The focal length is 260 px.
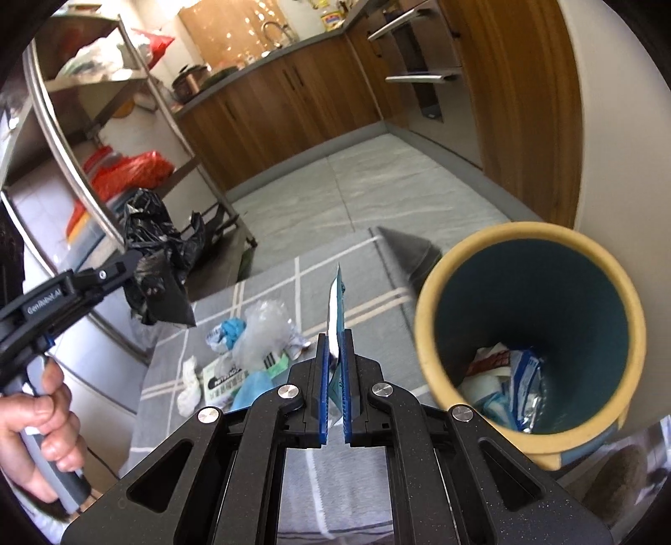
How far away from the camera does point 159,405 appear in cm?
32.4

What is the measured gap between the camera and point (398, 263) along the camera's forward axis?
35.1 centimetres

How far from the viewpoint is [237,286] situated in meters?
0.463

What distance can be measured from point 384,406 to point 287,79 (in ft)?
5.452

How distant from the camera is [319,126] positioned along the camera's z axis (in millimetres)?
1407

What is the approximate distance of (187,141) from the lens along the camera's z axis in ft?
2.394

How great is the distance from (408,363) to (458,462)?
7.73 inches

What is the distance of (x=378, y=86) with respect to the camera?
44.27 inches

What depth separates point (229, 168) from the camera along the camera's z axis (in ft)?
4.945

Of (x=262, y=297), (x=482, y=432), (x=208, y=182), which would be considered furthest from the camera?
(x=208, y=182)

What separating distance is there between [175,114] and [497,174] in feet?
5.769

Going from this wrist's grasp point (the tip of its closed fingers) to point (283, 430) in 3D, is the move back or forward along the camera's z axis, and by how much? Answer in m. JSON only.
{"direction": "back", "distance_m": 0.064}

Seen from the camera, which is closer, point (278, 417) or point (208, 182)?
point (278, 417)

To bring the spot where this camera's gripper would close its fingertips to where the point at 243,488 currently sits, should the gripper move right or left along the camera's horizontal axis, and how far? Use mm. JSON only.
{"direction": "left", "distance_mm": 21}

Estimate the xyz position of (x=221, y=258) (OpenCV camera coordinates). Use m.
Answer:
(-0.405, -0.065, 0.852)

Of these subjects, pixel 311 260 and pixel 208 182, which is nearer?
pixel 311 260

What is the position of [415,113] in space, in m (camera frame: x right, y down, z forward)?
(0.331, -0.685, 0.888)

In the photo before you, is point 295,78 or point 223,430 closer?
point 223,430

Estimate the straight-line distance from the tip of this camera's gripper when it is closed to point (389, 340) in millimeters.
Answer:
151

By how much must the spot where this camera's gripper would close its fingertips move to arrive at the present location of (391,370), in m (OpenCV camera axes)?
(0.054, 0.056, 0.112)

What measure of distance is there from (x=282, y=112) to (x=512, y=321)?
61.80 inches

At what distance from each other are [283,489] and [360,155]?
4.812 ft

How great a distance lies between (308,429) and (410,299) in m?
0.249

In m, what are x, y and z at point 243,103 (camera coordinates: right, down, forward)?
(-0.560, -1.051, 1.232)

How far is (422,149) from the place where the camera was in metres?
1.059

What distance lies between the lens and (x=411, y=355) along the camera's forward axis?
243 millimetres

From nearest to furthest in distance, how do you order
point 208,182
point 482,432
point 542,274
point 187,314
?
1. point 482,432
2. point 187,314
3. point 542,274
4. point 208,182
